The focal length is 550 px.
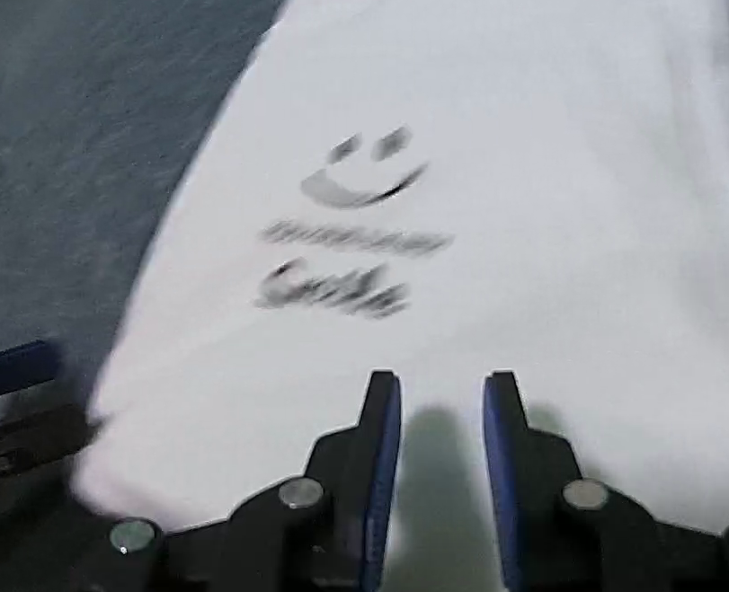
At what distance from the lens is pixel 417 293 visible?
0.575 ft

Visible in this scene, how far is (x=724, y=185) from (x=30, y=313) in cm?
32.4

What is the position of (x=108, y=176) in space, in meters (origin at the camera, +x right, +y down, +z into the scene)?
(-0.149, -0.065, 0.289)

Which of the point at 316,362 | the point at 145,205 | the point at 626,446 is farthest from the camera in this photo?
the point at 145,205

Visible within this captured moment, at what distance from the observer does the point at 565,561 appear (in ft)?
0.23

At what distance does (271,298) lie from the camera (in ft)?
0.63

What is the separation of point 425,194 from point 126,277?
5.79 inches

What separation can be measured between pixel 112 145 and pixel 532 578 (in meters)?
0.32

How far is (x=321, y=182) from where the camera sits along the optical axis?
21.1cm

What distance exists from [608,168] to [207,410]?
0.16 meters

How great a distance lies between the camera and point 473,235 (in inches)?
7.06

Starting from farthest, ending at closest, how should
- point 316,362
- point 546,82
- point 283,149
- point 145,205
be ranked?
point 145,205 → point 283,149 → point 546,82 → point 316,362

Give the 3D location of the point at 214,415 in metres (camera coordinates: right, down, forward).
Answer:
(-0.050, 0.040, 0.177)

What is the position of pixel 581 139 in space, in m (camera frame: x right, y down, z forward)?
(0.077, -0.056, 0.182)

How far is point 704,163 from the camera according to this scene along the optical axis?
163 millimetres

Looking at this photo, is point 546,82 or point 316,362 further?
point 546,82

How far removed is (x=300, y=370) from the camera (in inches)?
6.88

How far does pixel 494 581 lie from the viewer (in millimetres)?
128

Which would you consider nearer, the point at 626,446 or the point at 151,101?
the point at 626,446

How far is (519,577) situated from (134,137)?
307 mm

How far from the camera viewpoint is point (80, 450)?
0.19 meters

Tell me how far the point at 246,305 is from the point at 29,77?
0.41 m

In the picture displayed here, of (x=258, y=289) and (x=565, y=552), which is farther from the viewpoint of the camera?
(x=258, y=289)
